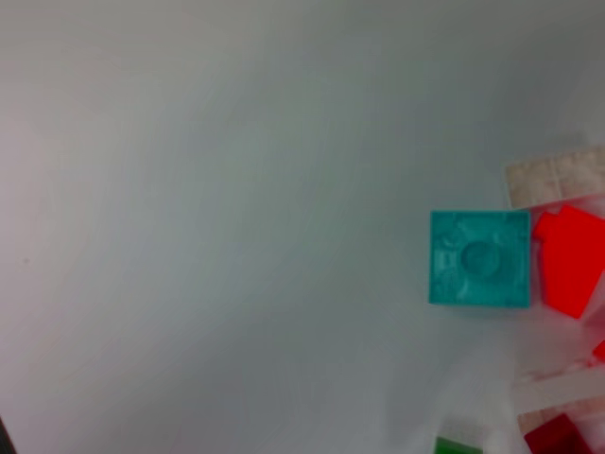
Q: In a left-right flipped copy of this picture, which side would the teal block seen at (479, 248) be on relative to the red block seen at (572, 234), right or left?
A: Right
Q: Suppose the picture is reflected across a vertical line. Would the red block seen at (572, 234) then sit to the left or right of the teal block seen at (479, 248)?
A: Left
